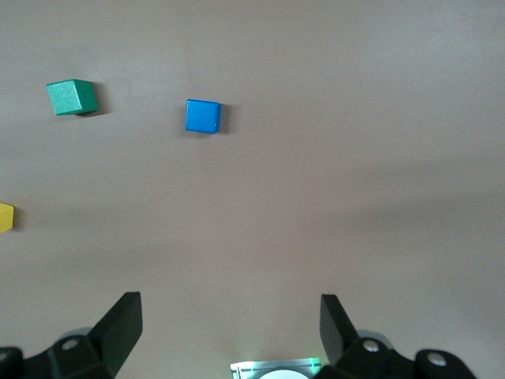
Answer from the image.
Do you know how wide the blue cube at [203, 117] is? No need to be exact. Approximately 55 millimeters.
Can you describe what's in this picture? A plain grey-beige surface with a teal-green cube, a blue cube and part of a yellow block at the left edge, plus black gripper fingers and a shiny pale-green clear-looking item at the bottom.
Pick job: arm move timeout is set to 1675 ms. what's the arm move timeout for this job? The arm move timeout is 1675 ms.
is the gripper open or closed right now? The gripper is open, with a wide gap between its two fingers.
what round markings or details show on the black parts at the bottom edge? Silver-grey round screw heads
